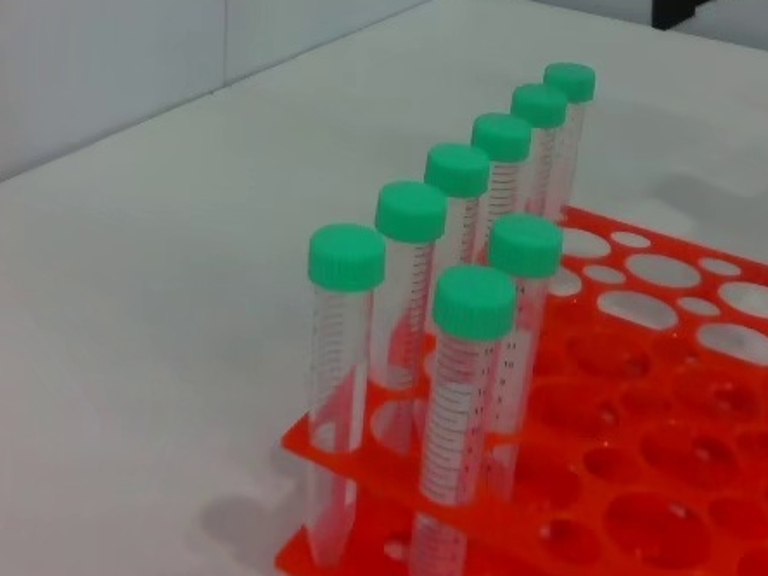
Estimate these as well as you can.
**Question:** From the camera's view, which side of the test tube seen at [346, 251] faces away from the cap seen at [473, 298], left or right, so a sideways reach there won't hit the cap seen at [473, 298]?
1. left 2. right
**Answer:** 1. left

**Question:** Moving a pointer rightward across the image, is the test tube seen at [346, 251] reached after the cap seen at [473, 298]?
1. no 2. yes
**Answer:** 1. no

